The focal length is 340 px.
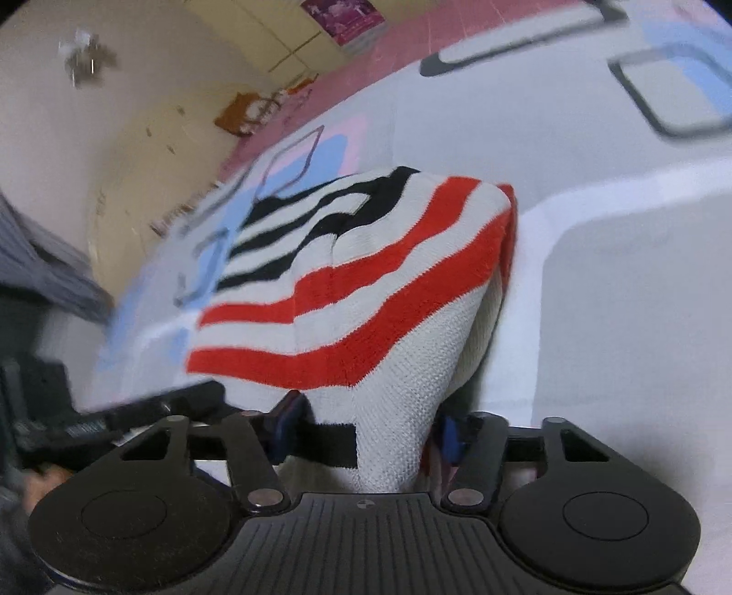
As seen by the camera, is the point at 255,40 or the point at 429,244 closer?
the point at 429,244

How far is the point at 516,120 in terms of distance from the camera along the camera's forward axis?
205 millimetres

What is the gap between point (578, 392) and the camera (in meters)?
0.118

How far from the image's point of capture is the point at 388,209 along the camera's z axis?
0.174 meters

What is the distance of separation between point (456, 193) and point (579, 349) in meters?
0.094

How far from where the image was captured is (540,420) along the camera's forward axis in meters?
0.123

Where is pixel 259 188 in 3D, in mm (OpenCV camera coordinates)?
(-154, -184, 448)

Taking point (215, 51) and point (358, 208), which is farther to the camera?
point (215, 51)

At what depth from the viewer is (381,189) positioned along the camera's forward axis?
19.7cm

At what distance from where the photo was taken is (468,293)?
12.3 centimetres

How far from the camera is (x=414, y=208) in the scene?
0.528ft

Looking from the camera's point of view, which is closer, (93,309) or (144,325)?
(144,325)

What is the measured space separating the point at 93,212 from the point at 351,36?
1955mm

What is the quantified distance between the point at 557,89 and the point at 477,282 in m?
0.206

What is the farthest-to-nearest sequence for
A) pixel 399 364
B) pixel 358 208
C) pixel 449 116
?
pixel 449 116 > pixel 358 208 > pixel 399 364

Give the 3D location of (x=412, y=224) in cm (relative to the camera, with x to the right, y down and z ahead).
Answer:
(2.1, -4.3, 15.5)

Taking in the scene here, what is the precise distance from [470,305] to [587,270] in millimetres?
71

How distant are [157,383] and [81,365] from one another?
1145 millimetres

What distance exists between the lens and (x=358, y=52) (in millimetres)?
1880

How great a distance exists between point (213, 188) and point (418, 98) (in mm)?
1456

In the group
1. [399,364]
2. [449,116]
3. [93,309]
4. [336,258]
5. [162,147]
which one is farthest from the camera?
[162,147]

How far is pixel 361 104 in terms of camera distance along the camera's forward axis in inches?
14.96

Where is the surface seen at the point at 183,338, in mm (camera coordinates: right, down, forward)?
(-229, 26, 381)
